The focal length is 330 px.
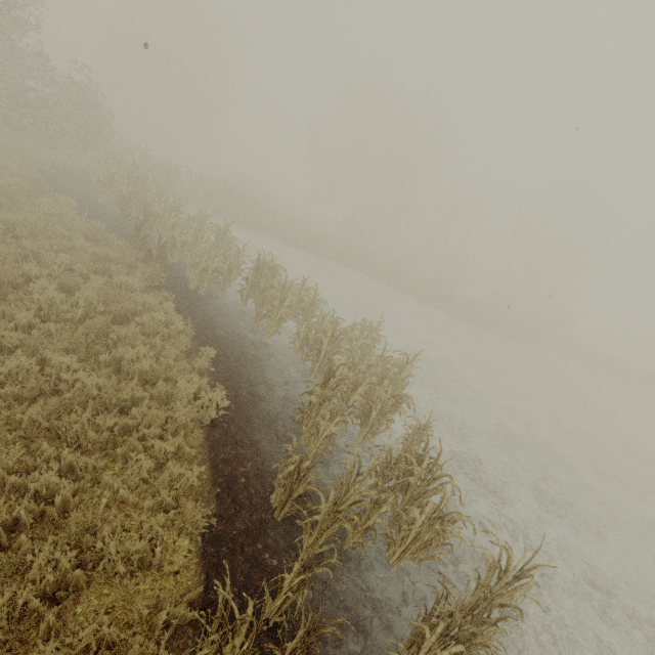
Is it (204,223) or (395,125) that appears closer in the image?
(204,223)

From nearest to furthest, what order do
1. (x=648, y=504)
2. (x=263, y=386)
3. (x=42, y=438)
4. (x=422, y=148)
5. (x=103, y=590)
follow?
1. (x=103, y=590)
2. (x=42, y=438)
3. (x=263, y=386)
4. (x=648, y=504)
5. (x=422, y=148)

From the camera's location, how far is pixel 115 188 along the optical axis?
1524 centimetres

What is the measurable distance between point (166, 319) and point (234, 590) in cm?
613

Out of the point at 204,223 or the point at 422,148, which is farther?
the point at 422,148

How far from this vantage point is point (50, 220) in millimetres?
10398

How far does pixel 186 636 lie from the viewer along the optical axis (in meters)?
3.61

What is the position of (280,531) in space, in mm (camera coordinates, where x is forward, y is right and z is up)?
(5090, -724, -3173)

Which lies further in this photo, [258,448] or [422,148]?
[422,148]

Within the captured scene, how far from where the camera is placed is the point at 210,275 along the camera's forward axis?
35.7 feet

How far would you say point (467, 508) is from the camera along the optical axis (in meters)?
7.49

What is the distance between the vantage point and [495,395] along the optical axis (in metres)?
15.0

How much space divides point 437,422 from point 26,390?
9975 millimetres

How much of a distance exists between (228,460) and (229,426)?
0.81 m

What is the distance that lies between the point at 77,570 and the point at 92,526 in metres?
0.77

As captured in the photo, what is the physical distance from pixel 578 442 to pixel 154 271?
1813cm

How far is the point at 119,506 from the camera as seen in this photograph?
4.43 metres

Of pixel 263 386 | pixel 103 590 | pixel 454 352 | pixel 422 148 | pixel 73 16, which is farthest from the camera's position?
pixel 73 16

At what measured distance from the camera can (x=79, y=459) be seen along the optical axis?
4371mm

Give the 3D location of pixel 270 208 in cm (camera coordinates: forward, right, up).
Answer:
(3206, -556, 1167)
